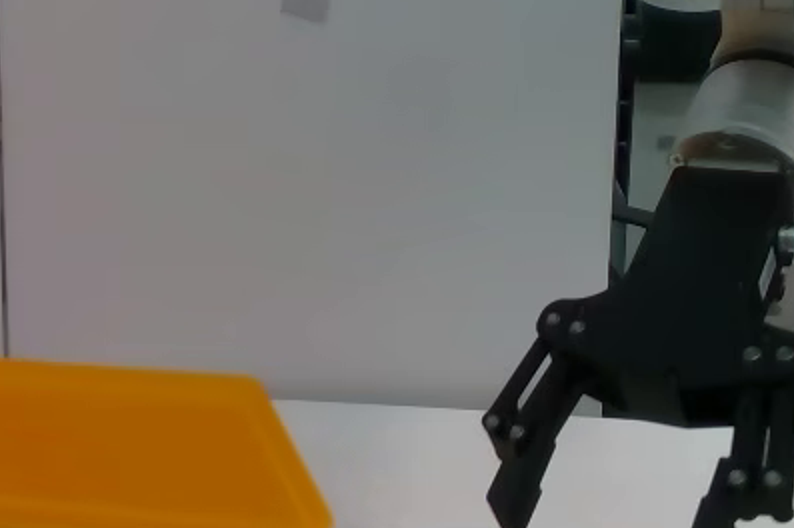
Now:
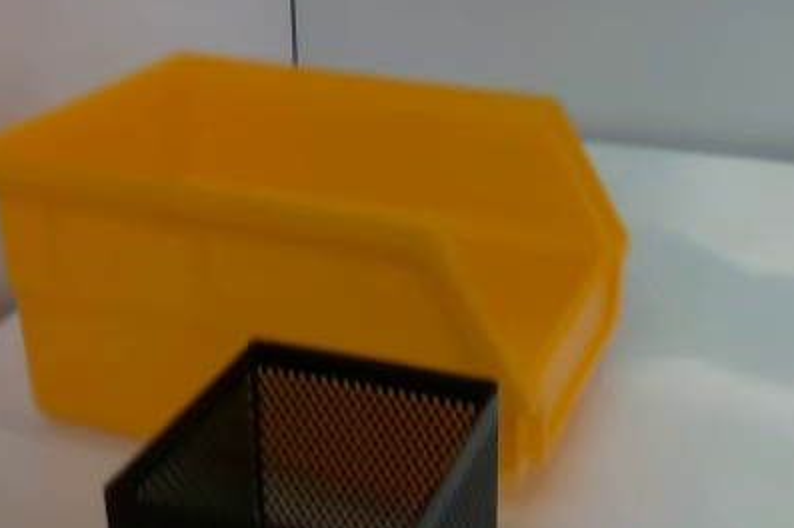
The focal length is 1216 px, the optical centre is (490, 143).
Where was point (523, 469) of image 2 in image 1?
out of view
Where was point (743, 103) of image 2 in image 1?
[461, 352]
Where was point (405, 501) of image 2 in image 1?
out of view
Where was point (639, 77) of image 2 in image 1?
[361, 330]
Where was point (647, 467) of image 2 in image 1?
out of view
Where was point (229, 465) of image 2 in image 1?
out of view
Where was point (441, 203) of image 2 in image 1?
[138, 492]
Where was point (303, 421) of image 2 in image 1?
out of view
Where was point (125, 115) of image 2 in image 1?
out of view
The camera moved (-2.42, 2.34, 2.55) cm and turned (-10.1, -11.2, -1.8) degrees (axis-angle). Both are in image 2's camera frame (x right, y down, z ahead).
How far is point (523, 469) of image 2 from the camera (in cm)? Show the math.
In image 1: out of view, so can't triangulate
Depth by eye ≈ 40.7 cm
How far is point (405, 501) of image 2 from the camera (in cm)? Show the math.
In image 1: out of view, so can't triangulate
Depth by eye ≈ 33.5 cm
